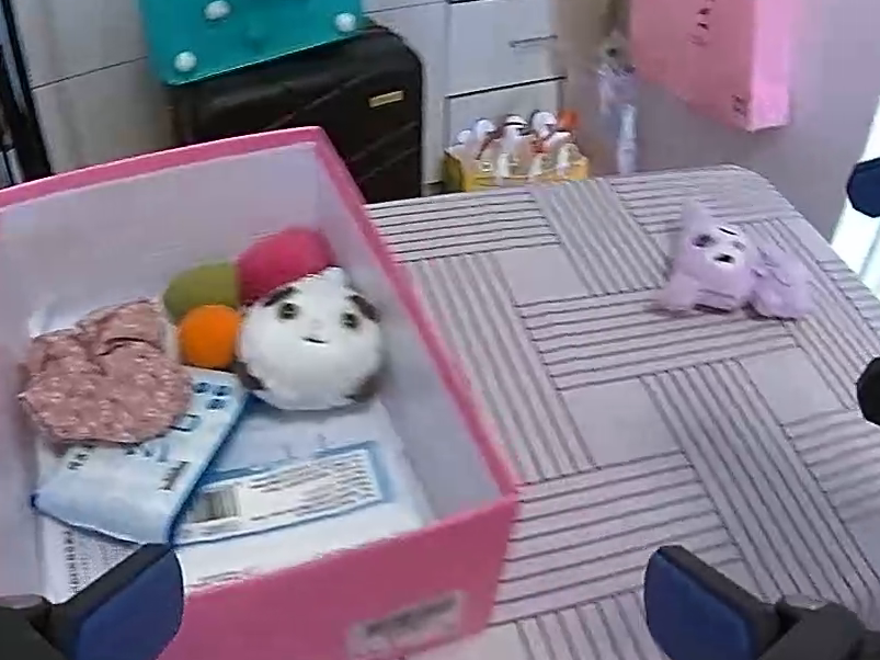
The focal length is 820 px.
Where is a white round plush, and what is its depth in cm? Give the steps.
Position in the image: (312, 340)
Endpoints: (240, 366), (378, 324)
Apparent span = √((378 - 240)² + (366 - 324)²) = 144 px
Real span ≈ 7.2 cm
Depth = focal length × real span / apparent span = 820 × 7.2 / 144 = 41.0 cm
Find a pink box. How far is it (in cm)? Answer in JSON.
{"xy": [63, 246], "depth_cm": 45.8}
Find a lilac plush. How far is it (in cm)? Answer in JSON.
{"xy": [727, 271], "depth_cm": 50.5}
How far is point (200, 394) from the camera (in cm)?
43.5
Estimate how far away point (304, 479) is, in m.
0.394
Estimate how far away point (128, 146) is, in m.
1.219
